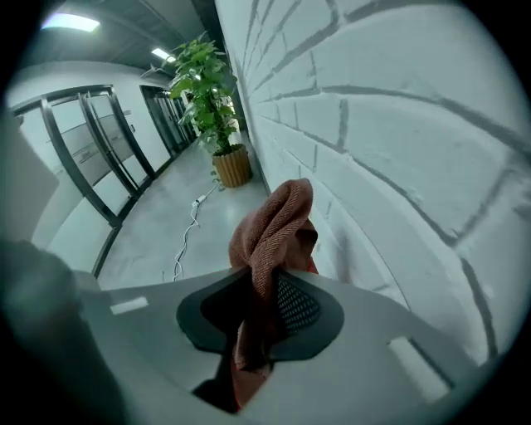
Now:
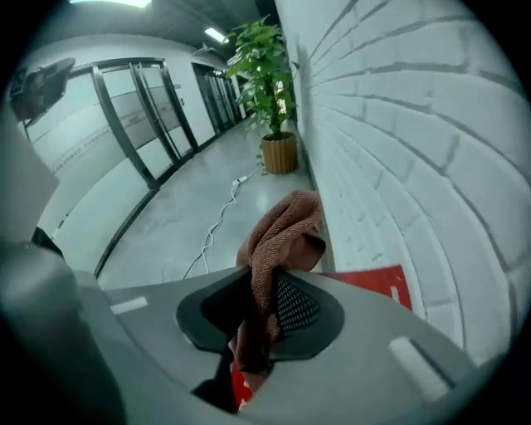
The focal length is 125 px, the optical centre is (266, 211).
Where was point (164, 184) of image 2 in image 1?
[126, 219]
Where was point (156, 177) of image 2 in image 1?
[116, 213]
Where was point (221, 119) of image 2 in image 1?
[175, 140]
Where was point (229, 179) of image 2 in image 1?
[189, 201]
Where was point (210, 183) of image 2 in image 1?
[170, 209]
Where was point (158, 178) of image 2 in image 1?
[118, 213]
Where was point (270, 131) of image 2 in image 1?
[219, 147]
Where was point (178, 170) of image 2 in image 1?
[138, 201]
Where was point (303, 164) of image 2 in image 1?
[257, 172]
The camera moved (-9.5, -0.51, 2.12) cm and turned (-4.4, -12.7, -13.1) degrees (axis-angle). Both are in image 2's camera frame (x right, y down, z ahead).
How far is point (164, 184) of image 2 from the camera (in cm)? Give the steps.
Same point in image 1: (126, 219)
Lens distortion: too large to triangulate
Estimated depth ≈ 195.2 cm
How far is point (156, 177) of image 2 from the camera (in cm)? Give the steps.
Same point in image 1: (116, 213)
Lens distortion: too large to triangulate
Estimated depth ≈ 190.8 cm
